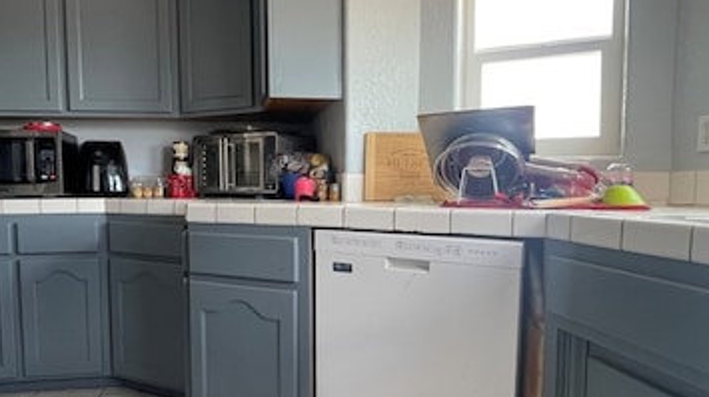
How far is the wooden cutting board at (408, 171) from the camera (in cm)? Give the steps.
Edges: (362, 196), (444, 196)
True size ≈ 31.7 cm
Apparent size = 444 − 362 = 82 px
Focal length ≈ 500 px
Distance from the camera = focal length × true size / apparent size = 500 × 31.7 / 82 = 193.3 cm
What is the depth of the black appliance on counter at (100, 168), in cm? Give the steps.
Edges: (104, 140), (104, 197)
True size ≈ 27.7 cm
Apparent size = 197 − 140 = 57 px
Distance from the camera = focal length × true size / apparent size = 500 × 27.7 / 57 = 243.0 cm
